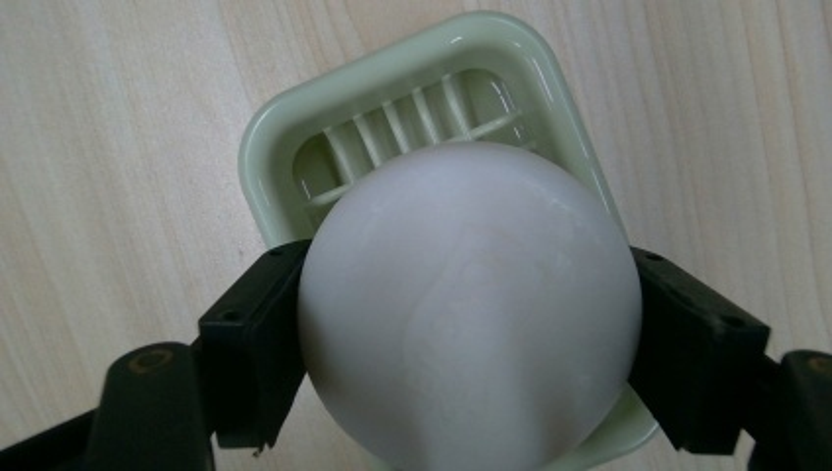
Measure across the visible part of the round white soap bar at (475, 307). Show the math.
True span ≈ 5.9 cm
Endpoints: (299, 307), (640, 307)
Span in pixels = 640 − 299 = 341 px
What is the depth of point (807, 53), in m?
0.136
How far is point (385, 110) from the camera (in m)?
0.114
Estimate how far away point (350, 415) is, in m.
0.074
